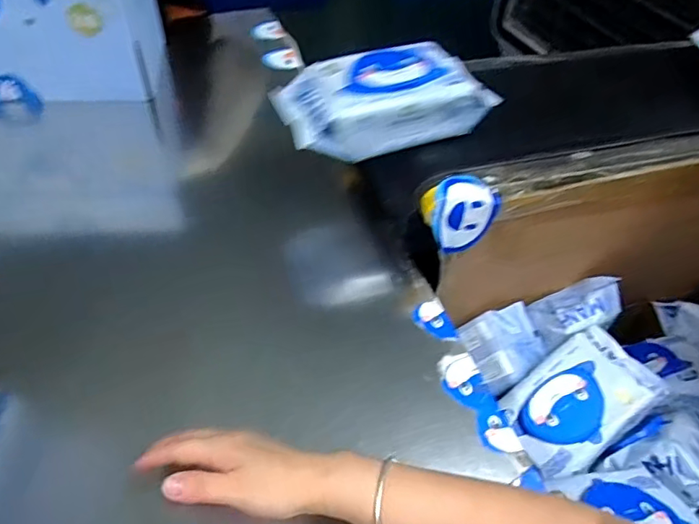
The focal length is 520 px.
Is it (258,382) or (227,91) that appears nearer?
(258,382)

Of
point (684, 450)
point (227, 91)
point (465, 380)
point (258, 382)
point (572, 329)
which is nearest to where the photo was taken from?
point (465, 380)

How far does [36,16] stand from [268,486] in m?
0.70

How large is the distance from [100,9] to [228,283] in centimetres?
41.7

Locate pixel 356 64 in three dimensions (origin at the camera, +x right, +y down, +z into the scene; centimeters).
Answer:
(0.7, -21.5, 57.3)

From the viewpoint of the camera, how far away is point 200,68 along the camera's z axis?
3.767 ft

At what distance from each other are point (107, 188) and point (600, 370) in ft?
2.84

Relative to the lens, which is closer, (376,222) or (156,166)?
(376,222)

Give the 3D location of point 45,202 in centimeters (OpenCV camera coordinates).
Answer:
(-58.7, -11.5, 98.8)

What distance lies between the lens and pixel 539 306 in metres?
0.73

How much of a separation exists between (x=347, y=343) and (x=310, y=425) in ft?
0.49

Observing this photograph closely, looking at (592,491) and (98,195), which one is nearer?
(592,491)

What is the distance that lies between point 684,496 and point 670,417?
0.13 meters

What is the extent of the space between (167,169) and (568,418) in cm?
73.8

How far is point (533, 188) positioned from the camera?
1.949 feet

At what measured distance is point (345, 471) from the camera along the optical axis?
372mm

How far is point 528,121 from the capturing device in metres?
1.24

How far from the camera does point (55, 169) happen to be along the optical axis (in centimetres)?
93.5

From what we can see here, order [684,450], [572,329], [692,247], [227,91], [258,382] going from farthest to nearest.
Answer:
[227,91], [692,247], [258,382], [572,329], [684,450]

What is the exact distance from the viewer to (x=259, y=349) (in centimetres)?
82.0

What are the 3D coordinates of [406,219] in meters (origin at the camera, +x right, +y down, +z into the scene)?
(0.069, -0.051, 0.642)

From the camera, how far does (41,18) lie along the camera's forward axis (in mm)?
699

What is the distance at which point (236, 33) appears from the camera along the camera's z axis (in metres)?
1.17
